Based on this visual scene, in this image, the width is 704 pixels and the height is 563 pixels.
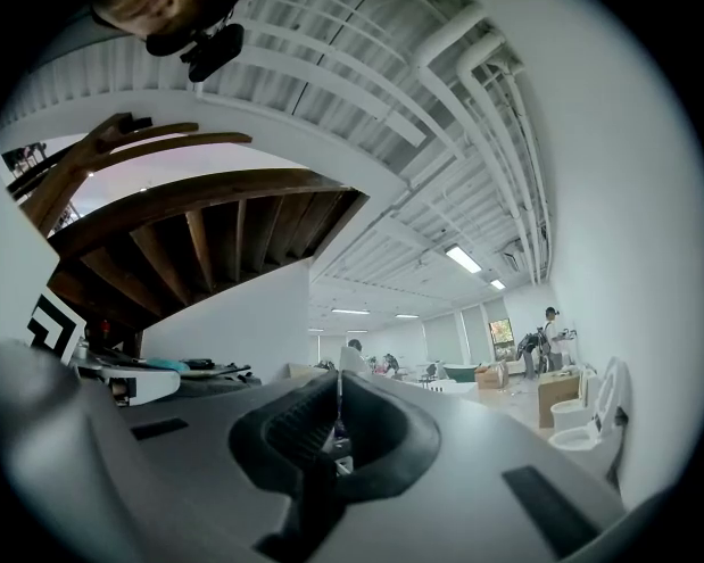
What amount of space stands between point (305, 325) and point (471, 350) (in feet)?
17.713

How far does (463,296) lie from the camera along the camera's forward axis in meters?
4.886

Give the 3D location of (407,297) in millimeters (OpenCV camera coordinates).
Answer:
(1523, 429, 4576)

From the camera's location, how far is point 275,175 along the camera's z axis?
2.801 feet

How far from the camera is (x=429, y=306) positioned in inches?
216.37

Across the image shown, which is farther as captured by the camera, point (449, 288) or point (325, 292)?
point (449, 288)

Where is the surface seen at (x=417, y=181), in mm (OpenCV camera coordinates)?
(542, -818, 1260)

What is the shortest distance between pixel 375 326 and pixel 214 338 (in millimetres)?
5461

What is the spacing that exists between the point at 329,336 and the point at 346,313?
52.78 inches

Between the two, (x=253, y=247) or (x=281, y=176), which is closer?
(x=281, y=176)

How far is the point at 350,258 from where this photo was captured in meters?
2.689

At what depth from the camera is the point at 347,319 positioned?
542.7cm

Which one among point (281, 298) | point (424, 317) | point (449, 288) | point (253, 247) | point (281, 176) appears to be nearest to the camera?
point (281, 176)

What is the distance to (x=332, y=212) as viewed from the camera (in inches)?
66.52

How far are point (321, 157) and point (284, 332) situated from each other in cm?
170.6

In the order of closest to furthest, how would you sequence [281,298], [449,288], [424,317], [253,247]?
1. [253,247]
2. [281,298]
3. [449,288]
4. [424,317]

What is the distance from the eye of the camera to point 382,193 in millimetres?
1310

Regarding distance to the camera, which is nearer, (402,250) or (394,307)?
(402,250)

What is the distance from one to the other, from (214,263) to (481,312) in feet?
20.782

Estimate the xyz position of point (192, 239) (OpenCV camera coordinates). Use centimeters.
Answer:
(-86.7, -24.2, 71.7)

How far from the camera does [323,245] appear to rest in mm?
2034

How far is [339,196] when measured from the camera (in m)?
1.333

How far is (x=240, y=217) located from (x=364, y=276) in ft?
8.661
